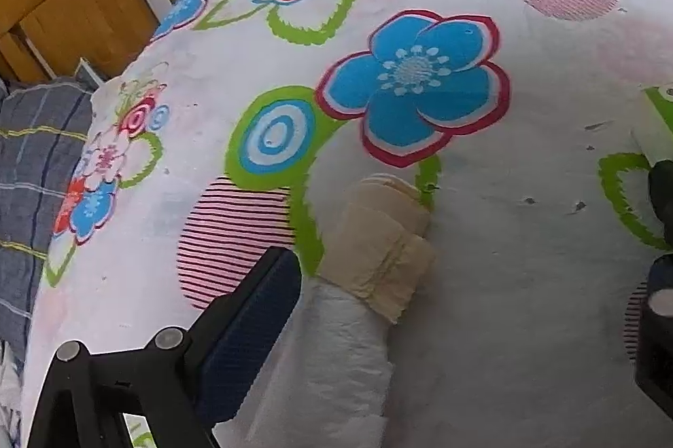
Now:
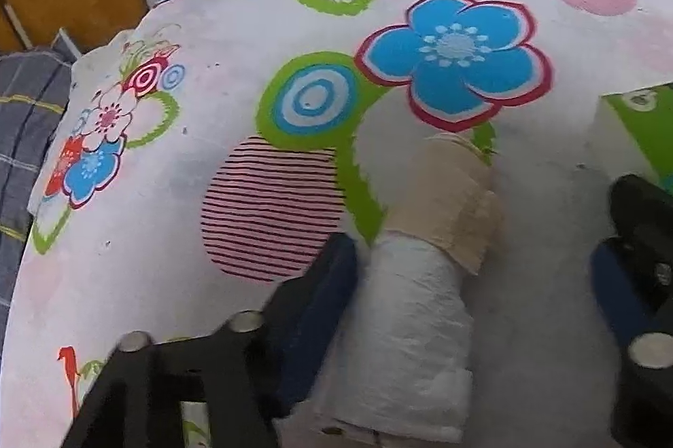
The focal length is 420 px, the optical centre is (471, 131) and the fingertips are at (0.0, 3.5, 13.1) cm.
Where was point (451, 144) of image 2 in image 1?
[383, 186]
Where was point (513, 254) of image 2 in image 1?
[447, 298]
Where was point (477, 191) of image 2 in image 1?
[403, 236]
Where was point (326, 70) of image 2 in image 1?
[288, 105]
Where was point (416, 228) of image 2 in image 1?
[336, 276]
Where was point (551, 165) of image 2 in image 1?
[497, 200]
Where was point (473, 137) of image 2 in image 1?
[419, 172]
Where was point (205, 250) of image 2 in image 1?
[180, 285]
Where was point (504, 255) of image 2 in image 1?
[438, 299]
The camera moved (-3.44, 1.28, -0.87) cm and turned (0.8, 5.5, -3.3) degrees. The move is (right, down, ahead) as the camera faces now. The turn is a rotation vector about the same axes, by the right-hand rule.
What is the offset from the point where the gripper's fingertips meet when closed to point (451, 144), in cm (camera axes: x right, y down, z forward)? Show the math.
Match in image 1: (383, 186)
Lens distortion: small
Corrected for the turn = (383, 186) rotated by (-0.8, -5.5, 3.3) degrees = (336, 187)
Shift in x = 336 - 451 = -115 px
Pixels from centre = 336 - 471 = -135 px
Depth = (focal length * move right - pixels from centre * move ahead) / shift = (420 * (-3.44) - (-135) * (-0.87)) / (-115) = (-1444.8 - 117.45) / (-115) = -1562.25 / (-115) = 13.6 cm
Right of the camera = (x - centre x) * depth / focal length = (451 - 471) * 13.6 / 420 = -0.6 cm
Down from the camera = (y - centre y) * depth / focal length = (144 - 131) * 13.6 / 420 = 0.4 cm
From the fingertips = (right, down, depth) - fingertips = (-0.6, 0.4, 13.6) - (0.0, 3.5, 13.1) = (-0.6, -3.1, 0.5) cm
Between the fingers? no
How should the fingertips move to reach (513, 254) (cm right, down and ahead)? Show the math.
Match in image 1: (447, 298)
Lens distortion: small
Corrected for the turn = (447, 298) rotated by (-0.8, -5.5, 3.3) degrees = (396, 304)
Shift in x = 396 - 513 = -117 px
Pixels from centre = 396 - 471 = -75 px
Depth = (focal length * move right - pixels from centre * move ahead) / shift = (420 * (-3.44) - (-75) * (-0.87)) / (-117) = (-1444.8 - 65.25) / (-117) = -1510.05 / (-117) = 12.9 cm
Right of the camera = (x - centre x) * depth / focal length = (513 - 471) * 12.9 / 420 = 1.3 cm
Down from the camera = (y - centre y) * depth / focal length = (254 - 131) * 12.9 / 420 = 3.8 cm
From the fingertips = (right, down, depth) - fingertips = (1.3, 3.8, 12.9) - (0.0, 3.5, 13.1) = (1.3, 0.3, -0.2) cm
Between the fingers? yes
